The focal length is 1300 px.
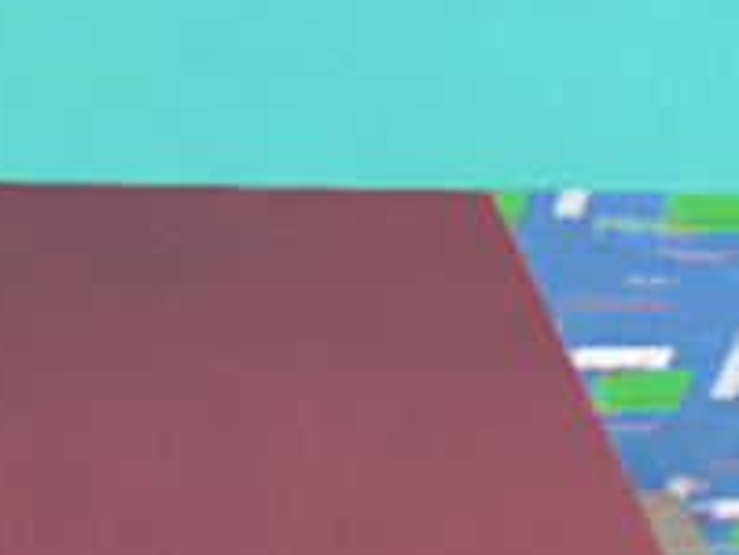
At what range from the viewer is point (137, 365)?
0.62 m

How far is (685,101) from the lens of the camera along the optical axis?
41.6cm

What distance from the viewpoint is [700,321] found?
1703 mm

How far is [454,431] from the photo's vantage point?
0.63 meters

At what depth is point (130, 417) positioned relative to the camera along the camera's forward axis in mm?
597

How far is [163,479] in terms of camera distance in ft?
1.87

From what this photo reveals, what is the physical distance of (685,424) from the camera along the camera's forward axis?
1.82m

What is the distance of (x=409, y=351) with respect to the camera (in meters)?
0.67
